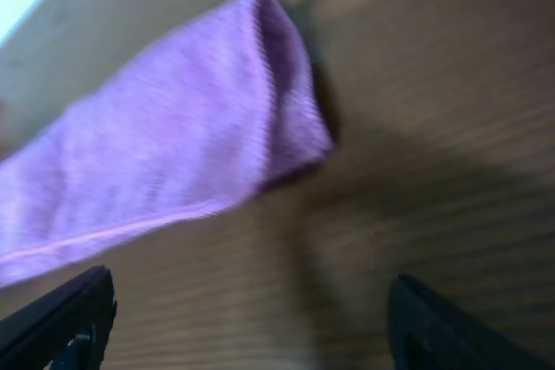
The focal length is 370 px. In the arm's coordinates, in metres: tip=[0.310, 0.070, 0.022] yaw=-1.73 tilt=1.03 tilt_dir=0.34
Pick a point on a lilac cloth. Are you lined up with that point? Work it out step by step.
Lilac cloth: pixel (199, 126)
Where the gripper would land, going straight down: (315, 305)
Gap right in the picture ~ -0.040 m
Gap up in the picture ~ 0.074 m
Picture right, in the arm's axes = (cos(yaw), sin(yaw)) = (cos(-1.73), sin(-1.73)) = (-0.159, -0.987)
Picture up, in the arm's axes = (-sin(yaw), cos(yaw)) = (0.987, -0.159)
Move = gap right * picture right + gap up * picture up = -0.040 * (-0.159, -0.987) + 0.074 * (0.987, -0.159) = (0.079, 0.028) m
New position = tip + move = (0.310, 0.070) + (0.079, 0.028) = (0.389, 0.098) m
Distance to move = sqrt(0.079**2 + 0.028**2) = 0.084 m
Lined up (within 0.02 m)? 0.084 >= 0.02, so no
